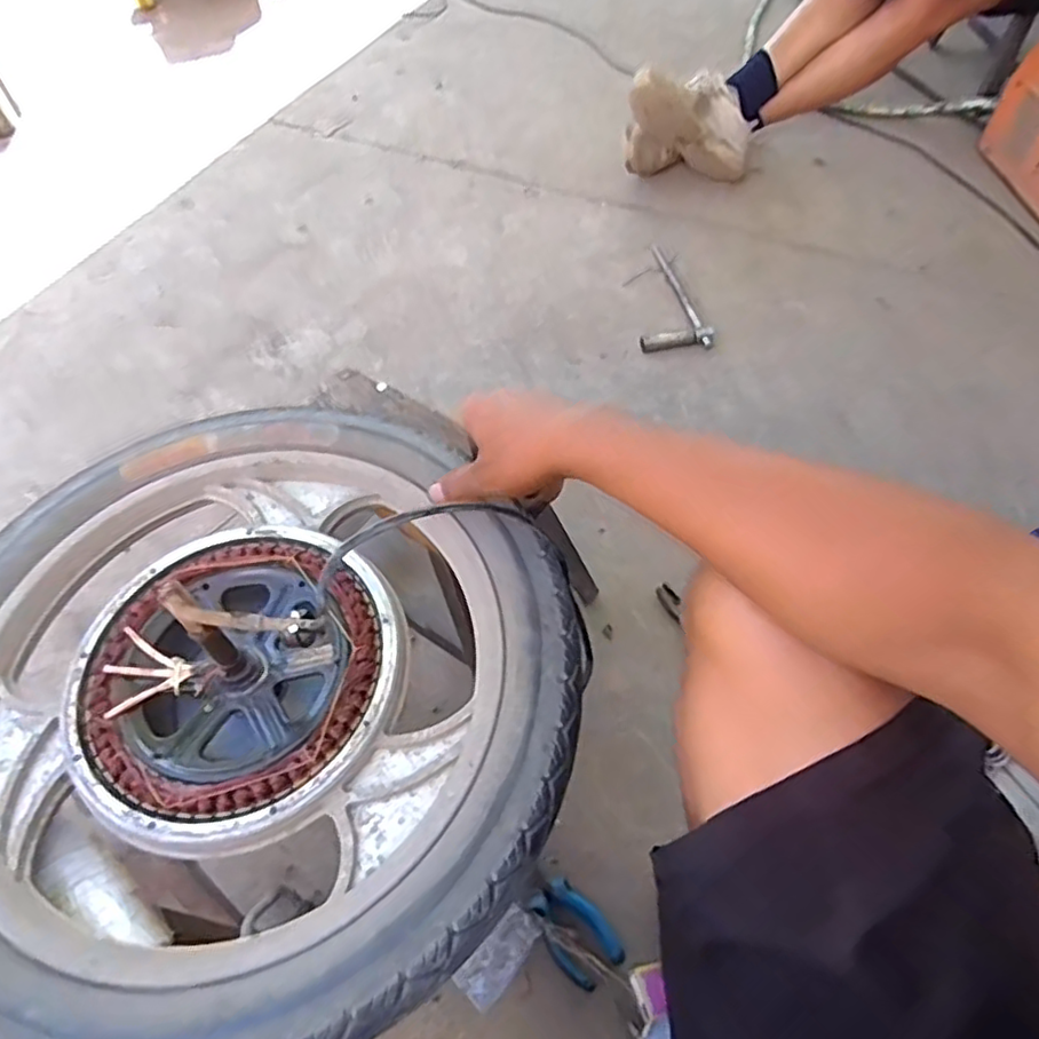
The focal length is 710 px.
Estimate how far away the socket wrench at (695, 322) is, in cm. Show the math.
Edge pixels: (655, 245), (655, 353)
Real size across the view ≈ 17.3 cm
Apparent size = 353 - 245 = 108 px
Distance = focal length * real size / apparent size = 710 * 17.3 / 108 = 113.7 cm
